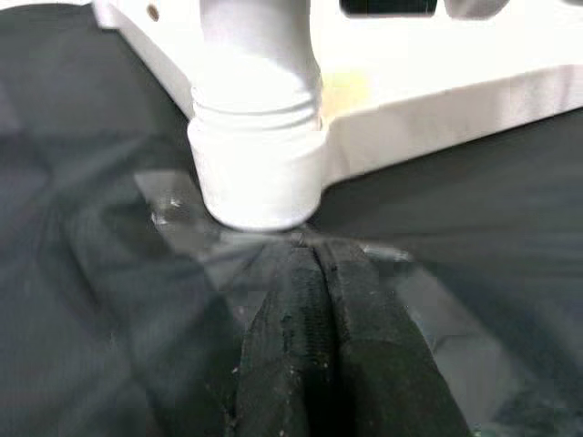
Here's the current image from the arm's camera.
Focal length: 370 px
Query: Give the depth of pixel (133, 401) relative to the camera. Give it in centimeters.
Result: Its depth is about 8.3 cm.
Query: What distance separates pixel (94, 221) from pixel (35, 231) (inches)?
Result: Estimated: 0.7 in.
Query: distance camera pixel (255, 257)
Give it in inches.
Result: 4.4 in.
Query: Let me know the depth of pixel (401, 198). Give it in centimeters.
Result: About 14.2 cm.
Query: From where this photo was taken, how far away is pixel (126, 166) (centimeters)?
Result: The depth is 14.2 cm.
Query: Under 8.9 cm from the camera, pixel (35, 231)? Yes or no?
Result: no
